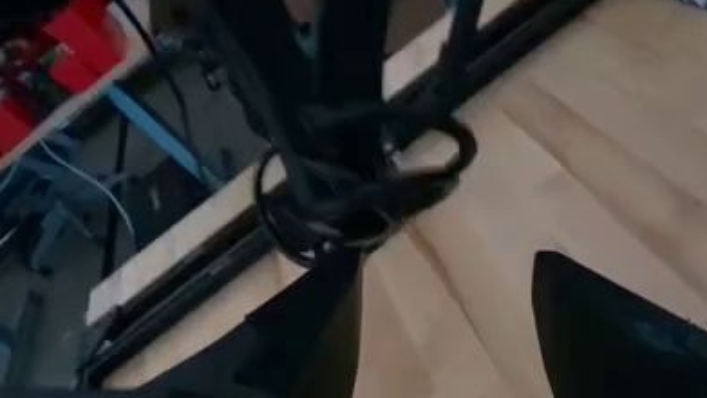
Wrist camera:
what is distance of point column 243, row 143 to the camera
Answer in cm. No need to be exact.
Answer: 290 centimetres
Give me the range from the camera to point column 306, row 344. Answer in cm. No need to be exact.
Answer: 7 centimetres
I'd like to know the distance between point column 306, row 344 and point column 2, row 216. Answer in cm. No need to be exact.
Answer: 397 centimetres
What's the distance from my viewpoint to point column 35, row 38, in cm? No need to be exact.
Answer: 208 centimetres
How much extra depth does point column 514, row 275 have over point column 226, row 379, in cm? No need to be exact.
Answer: 38 centimetres
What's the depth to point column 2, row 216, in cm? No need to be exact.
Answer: 351 centimetres
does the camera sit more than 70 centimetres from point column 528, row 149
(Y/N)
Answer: N
